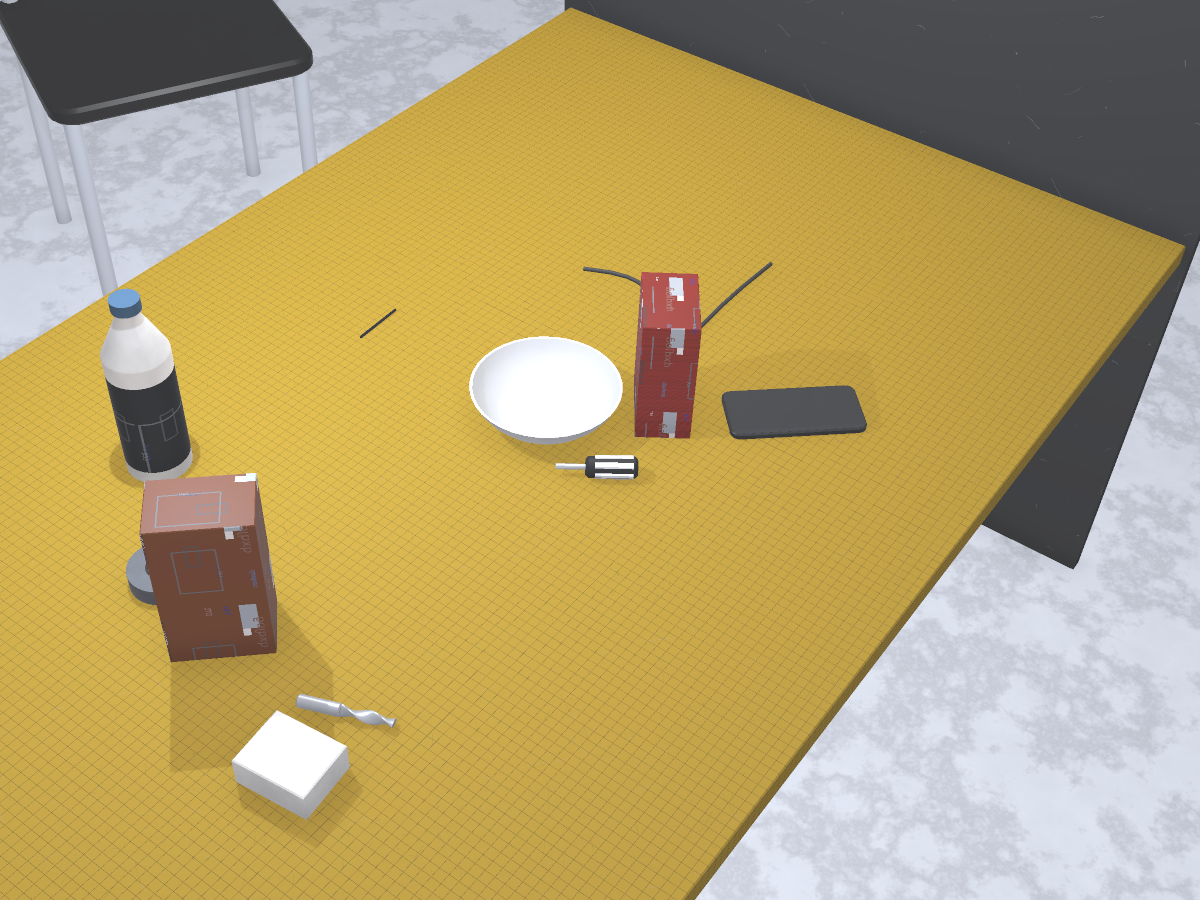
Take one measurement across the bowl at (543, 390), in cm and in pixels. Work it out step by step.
Physical size ~ 16.6 cm
Endpoints: (470, 390), (622, 390)
Size in pixels = 622 - 470 = 152 px
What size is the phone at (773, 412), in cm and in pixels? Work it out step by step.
Physical size ~ 15.4 cm
Endpoints: (725, 415), (861, 408)
Size in pixels = sqrt((861 - 725)**2 + (415 - 408)**2) = 136 px
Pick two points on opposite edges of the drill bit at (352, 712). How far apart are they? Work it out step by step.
Physical size ~ 9.3 cm
Endpoints: (296, 699), (394, 723)
Size in pixels = sqrt((394 - 296)**2 + (723 - 699)**2) = 101 px
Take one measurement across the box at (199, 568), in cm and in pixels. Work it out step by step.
Physical size ~ 10.4 cm
Endpoints: (150, 576), (269, 557)
Size in pixels = sqrt((269 - 150)**2 + (576 - 557)**2) = 121 px
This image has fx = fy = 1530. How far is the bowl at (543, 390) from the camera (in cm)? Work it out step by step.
Distance = focal length * physical size / size in pixels = 1530 * 16.6 / 152 = 167.1 cm
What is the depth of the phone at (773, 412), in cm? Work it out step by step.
Distance = focal length * physical size / size in pixels = 1530 * 15.4 / 136 = 173.2 cm
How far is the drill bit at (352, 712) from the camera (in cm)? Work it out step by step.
Distance = focal length * physical size / size in pixels = 1530 * 9.3 / 101 = 140.9 cm
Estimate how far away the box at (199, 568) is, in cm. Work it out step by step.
Distance = focal length * physical size / size in pixels = 1530 * 10.4 / 121 = 131.5 cm
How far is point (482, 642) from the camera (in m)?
1.459
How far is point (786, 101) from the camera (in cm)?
219.5
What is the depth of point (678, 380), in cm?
161.6
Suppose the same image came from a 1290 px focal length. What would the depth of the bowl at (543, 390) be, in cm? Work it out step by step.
Distance = focal length * physical size / size in pixels = 1290 * 16.6 / 152 = 140.9 cm
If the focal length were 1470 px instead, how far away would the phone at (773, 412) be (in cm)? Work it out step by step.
Distance = focal length * physical size / size in pixels = 1470 * 15.4 / 136 = 166.5 cm
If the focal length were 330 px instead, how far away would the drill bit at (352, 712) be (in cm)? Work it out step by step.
Distance = focal length * physical size / size in pixels = 330 * 9.3 / 101 = 30.4 cm
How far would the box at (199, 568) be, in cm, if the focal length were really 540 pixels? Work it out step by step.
Distance = focal length * physical size / size in pixels = 540 * 10.4 / 121 = 46.4 cm
